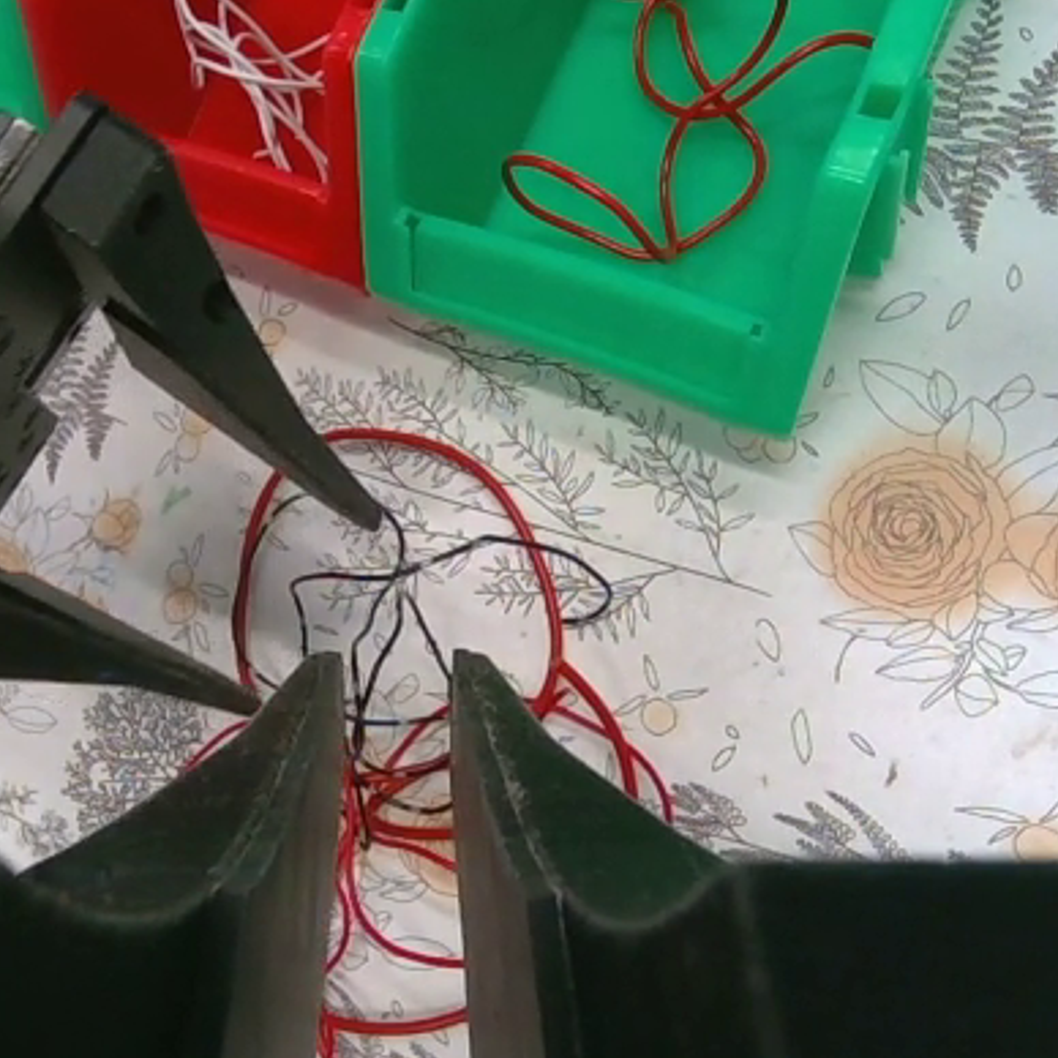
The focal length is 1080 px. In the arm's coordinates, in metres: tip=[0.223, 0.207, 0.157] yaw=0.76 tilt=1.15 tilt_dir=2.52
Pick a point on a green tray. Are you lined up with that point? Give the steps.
Green tray: at (497, 53)
Spot straight below the gripper: (615, 737)
Offset right in the image ~ -0.014 m
Offset up in the image ~ 0.176 m
Image right, in the arm's axes = (cos(yaw), sin(yaw)) = (cos(0.76), sin(0.76)) = (0.725, 0.689)
Image up, in the arm's axes = (-sin(yaw), cos(yaw)) = (-0.689, 0.725)
Move = offset right * image right + offset up * image up = -0.014 * (0.725, 0.689) + 0.176 * (-0.689, 0.725) = (-0.131, 0.118) m
New position = tip + move = (0.223, 0.207) + (-0.131, 0.118) = (0.092, 0.325) m
Length of the move = sqrt((-0.131)**2 + 0.118**2) = 0.176 m
Lined up (within 0.02 m)? 0.176 >= 0.02, so no
